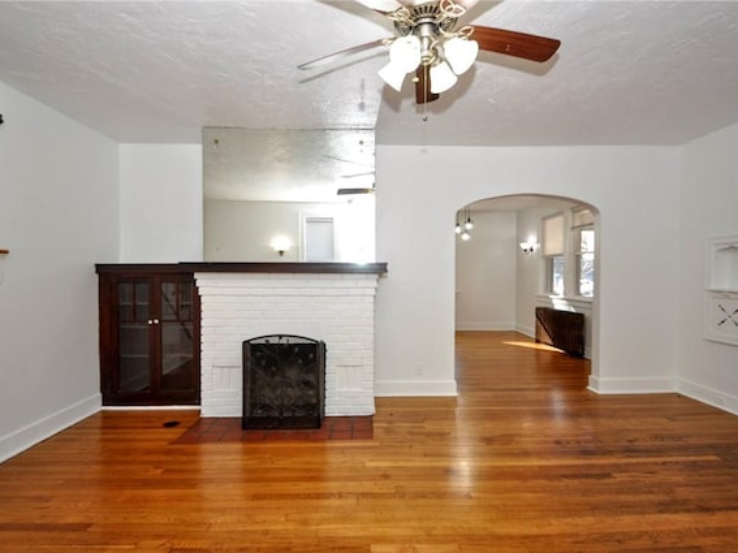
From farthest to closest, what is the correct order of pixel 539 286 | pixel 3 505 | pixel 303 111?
pixel 539 286 → pixel 303 111 → pixel 3 505

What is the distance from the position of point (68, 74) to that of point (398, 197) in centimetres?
284

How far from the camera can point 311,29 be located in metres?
2.05

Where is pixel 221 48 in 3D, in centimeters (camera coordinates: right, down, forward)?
(-90, -140, 223)

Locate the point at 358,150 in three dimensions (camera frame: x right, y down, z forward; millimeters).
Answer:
(-99, -1229, 3519)

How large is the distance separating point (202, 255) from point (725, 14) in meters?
4.25

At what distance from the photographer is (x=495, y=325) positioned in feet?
27.6

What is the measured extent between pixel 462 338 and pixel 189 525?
6.02 m

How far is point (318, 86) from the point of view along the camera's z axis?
2.69m

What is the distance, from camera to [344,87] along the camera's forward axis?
2.70 m

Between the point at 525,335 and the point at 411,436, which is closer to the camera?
the point at 411,436

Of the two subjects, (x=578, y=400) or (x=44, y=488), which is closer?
(x=44, y=488)

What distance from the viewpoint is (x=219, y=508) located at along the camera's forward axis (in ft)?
6.89

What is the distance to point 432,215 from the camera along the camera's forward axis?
393 centimetres

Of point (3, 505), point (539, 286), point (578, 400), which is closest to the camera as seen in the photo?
point (3, 505)

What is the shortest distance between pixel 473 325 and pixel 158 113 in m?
7.24

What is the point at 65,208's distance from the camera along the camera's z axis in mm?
3190

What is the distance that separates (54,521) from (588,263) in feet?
22.9

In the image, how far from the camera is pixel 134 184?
3874 mm

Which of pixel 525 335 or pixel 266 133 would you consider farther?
pixel 525 335

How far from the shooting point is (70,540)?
6.14 feet

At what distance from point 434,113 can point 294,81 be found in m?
1.20

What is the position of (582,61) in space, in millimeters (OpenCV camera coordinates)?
(1394, -1401, 2344)
